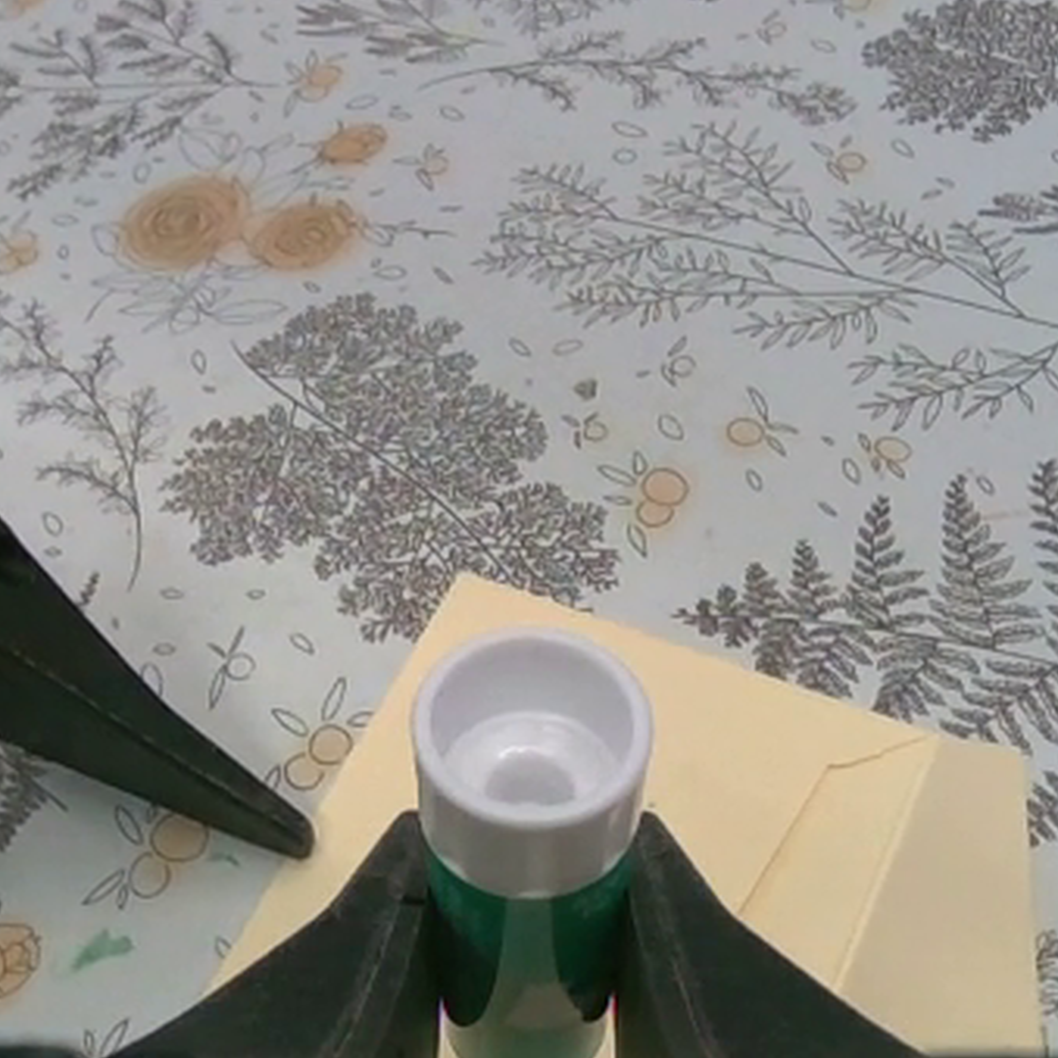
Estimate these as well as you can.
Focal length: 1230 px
Question: How wide do my fingers need to spread to hold the small white cap @ (532, 719)?
Answer: 1.8 cm

Question: What's the as-the-crow-flies distance from the envelope @ (866, 841) to the small white cap @ (532, 719)?
Answer: 14.8 cm

Question: Find the depth of the envelope @ (866, 841).
Answer: 23.5 cm

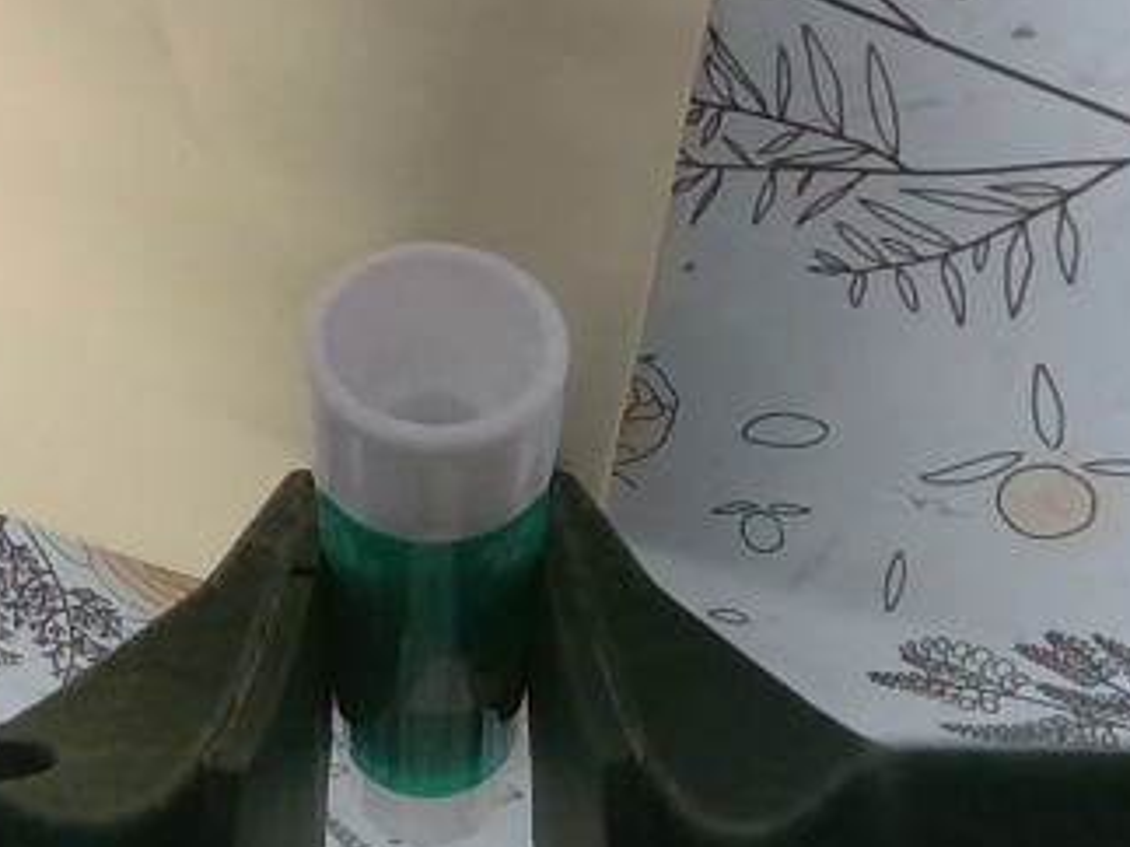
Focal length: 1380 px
Question: How wide do my fingers need to spread to hold the green glue stick @ (439, 344)?
Answer: 1.7 cm

Question: Find the depth of the green glue stick @ (439, 344).
Answer: 10.3 cm

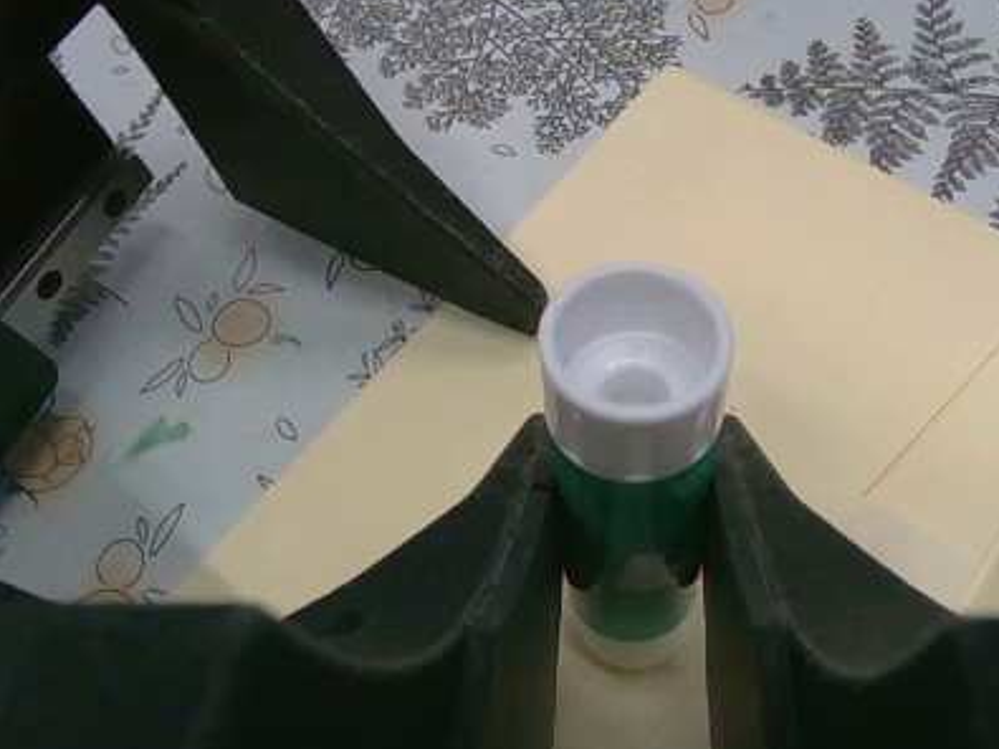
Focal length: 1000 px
Question: Find the depth of the small white cap @ (636, 337).
Answer: 10.3 cm

